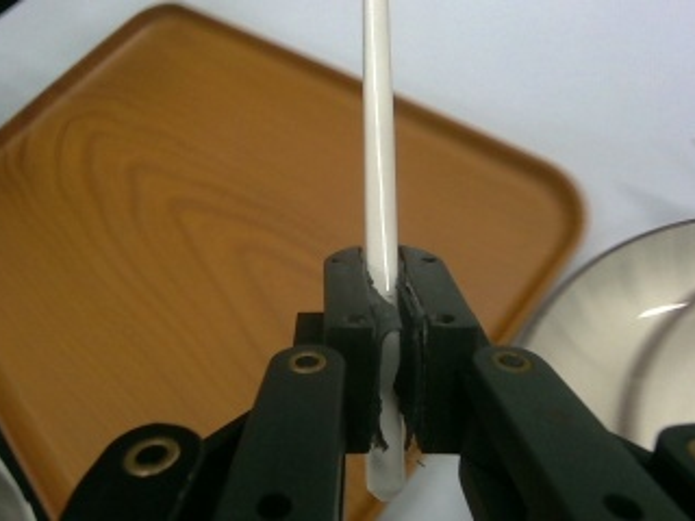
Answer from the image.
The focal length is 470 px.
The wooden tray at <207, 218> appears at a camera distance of 271 millimetres.
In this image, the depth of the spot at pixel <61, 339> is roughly 257 millimetres.
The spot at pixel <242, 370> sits 222 millimetres from the camera.
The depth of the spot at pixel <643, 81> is 248 millimetres.
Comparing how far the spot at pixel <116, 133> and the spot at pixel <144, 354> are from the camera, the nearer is the spot at pixel <144, 354>.
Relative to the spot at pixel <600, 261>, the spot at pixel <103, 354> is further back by 65 millimetres.
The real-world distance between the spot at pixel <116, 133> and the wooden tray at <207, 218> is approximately 118 millimetres.
